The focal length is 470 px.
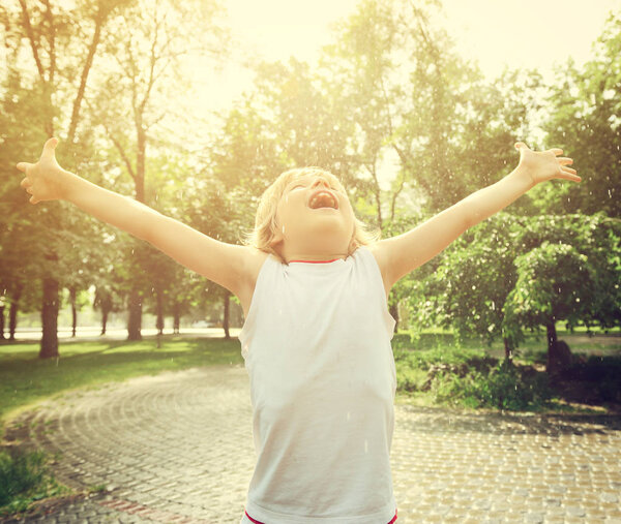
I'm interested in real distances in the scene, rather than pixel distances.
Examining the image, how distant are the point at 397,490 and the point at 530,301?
4.23 metres

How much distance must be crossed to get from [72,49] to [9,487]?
10.0 meters

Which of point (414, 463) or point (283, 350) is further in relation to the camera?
point (414, 463)

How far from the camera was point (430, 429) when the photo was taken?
7.34 m

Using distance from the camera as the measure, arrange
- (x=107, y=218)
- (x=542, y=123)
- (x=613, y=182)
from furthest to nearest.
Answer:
(x=542, y=123)
(x=613, y=182)
(x=107, y=218)

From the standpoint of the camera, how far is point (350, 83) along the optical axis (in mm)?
19656

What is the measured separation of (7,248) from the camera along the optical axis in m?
5.03

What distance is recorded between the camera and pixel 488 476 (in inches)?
204

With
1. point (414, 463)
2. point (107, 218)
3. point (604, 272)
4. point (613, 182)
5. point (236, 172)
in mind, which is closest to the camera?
point (107, 218)

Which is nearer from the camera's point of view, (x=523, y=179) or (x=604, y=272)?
(x=523, y=179)

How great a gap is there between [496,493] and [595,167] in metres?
10.8

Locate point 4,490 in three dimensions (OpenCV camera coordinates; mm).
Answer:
(-3066, 2293, 4664)

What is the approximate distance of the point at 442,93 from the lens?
1572 centimetres

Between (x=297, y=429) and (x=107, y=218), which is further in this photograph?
(x=107, y=218)

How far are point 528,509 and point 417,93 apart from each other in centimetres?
1501

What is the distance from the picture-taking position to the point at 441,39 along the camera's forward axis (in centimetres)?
1689

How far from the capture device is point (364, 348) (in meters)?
1.56

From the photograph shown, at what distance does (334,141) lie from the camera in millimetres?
20828

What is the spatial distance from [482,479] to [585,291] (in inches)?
181

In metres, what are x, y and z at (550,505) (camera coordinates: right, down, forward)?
(2.27, 2.31, 4.41)

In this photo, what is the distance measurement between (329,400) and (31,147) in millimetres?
4669

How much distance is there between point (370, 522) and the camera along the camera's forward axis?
1.40m

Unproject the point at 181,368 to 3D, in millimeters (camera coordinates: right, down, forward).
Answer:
(-4430, 3665, 15992)
